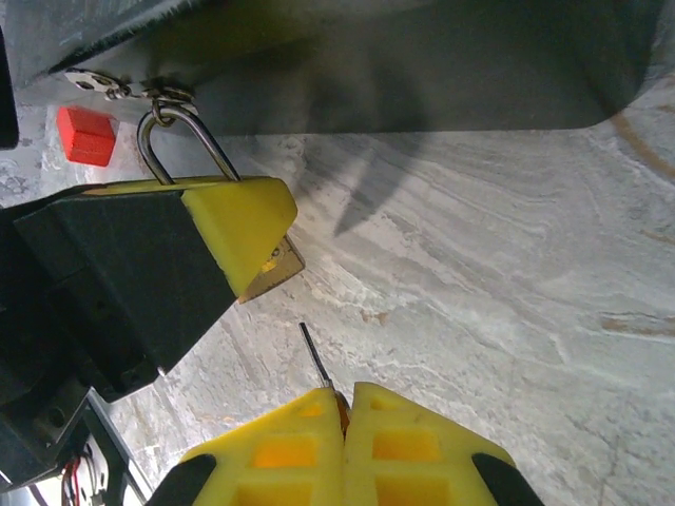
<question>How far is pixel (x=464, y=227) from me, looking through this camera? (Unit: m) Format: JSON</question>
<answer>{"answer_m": 0.121}</answer>
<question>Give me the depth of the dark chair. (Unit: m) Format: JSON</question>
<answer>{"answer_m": null}</answer>
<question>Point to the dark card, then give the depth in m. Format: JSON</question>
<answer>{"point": null, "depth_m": null}</answer>
